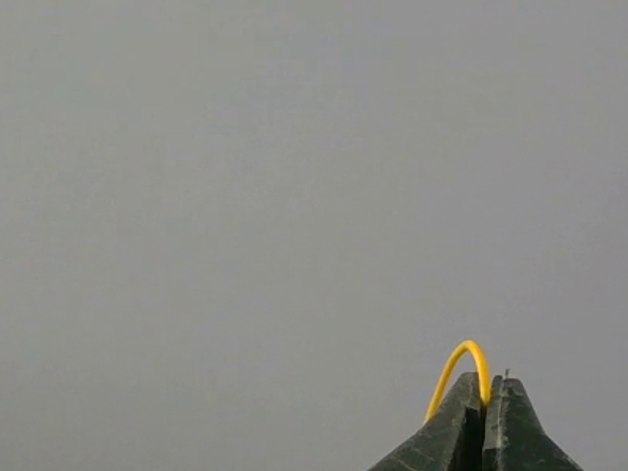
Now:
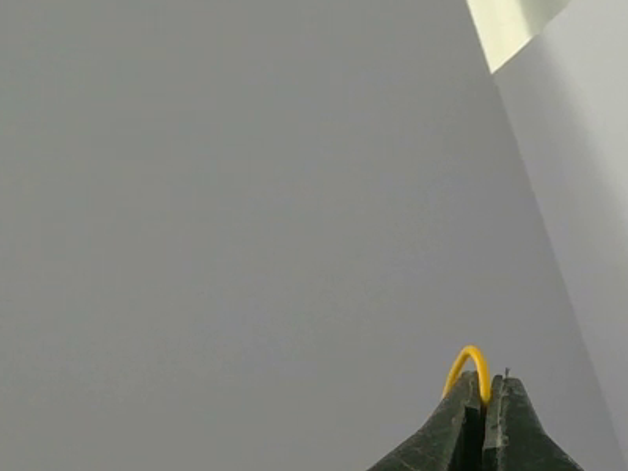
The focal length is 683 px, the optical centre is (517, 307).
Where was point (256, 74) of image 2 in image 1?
out of view
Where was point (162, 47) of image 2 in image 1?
out of view
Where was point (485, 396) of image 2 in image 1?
on the gripper
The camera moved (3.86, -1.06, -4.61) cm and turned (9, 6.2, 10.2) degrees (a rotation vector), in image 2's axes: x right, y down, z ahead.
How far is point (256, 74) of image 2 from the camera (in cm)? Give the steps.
In image 1: out of view, so can't triangulate
Estimated depth ≈ 66.8 cm
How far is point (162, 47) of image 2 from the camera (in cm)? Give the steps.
In image 1: out of view, so can't triangulate
Estimated depth ≈ 62.5 cm
